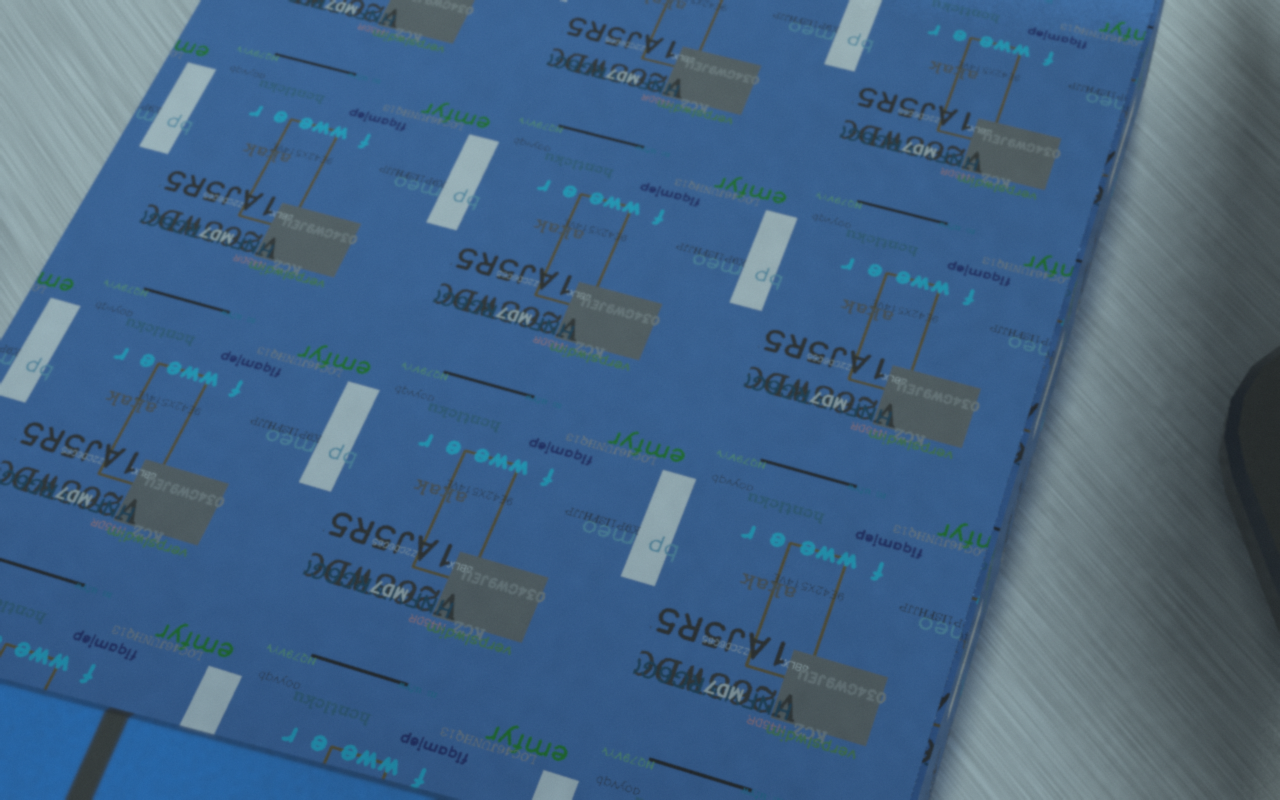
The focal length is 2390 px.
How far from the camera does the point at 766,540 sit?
368 mm

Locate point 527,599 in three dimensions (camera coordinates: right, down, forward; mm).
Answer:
(-17, 30, 364)

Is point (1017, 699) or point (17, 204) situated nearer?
point (1017, 699)

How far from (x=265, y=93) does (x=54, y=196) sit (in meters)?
0.059

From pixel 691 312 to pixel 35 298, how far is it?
0.109m

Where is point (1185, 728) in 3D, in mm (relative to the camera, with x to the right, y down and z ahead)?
(88, 53, 387)

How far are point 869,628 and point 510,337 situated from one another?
0.078 meters

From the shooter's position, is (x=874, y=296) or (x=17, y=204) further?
(x=17, y=204)

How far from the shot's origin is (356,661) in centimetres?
35.9

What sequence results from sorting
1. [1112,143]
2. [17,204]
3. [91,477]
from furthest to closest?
[17,204] → [1112,143] → [91,477]

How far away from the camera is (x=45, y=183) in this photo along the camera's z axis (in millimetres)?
456

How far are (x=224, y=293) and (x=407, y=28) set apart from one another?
6.4cm

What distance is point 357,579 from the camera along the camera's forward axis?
36.6 centimetres

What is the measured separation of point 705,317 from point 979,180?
54 mm

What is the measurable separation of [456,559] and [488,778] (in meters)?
0.037

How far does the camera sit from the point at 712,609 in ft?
1.187

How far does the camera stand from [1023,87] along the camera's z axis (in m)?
0.415

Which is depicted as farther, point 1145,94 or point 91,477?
point 1145,94

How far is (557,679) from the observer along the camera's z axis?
1.168 feet

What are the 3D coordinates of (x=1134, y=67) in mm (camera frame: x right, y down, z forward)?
(86, -58, 417)

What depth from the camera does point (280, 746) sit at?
35.2cm

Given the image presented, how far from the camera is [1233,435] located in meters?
0.406

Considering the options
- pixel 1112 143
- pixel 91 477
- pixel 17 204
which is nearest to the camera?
pixel 91 477
